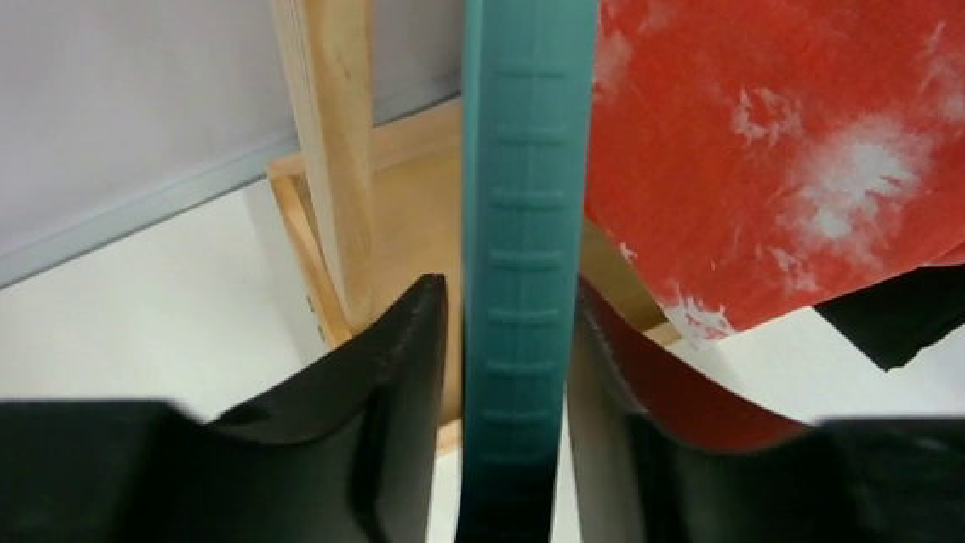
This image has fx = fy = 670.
**Question:** how far ahead along the gripper direction is the cloth located at x=812, y=125
In cm, please. Number only.
**Answer:** 10.6

**Question:** In which direction and by how much should the end effector translate sideways to align with the cloth located at x=812, y=125? In cm, please. Number only. Positive means right.
**Answer:** 11.9

